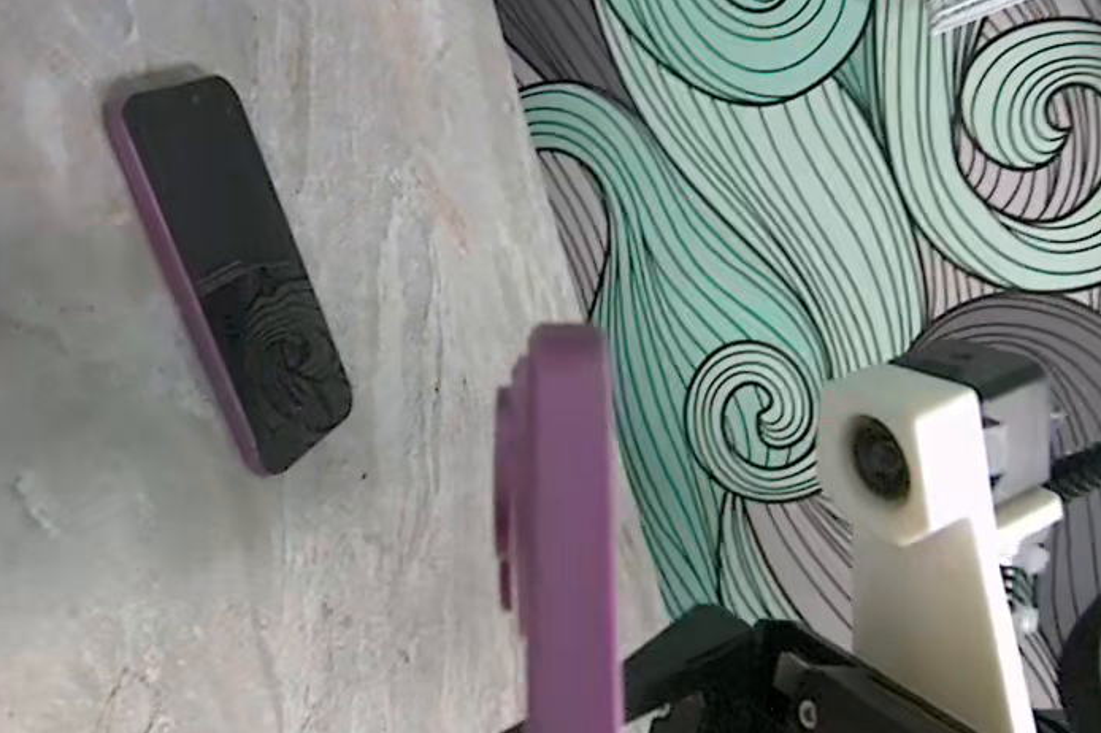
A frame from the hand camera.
Q: In photo terms, if a rope tied to the purple-rimmed phone is pulled leftwards, does the purple-rimmed phone move toward the centre or away from the centre?
A: away from the centre
Q: If someone looks at this photo as it is, which side, right or left, should they search for the purple-rimmed phone?
A: left
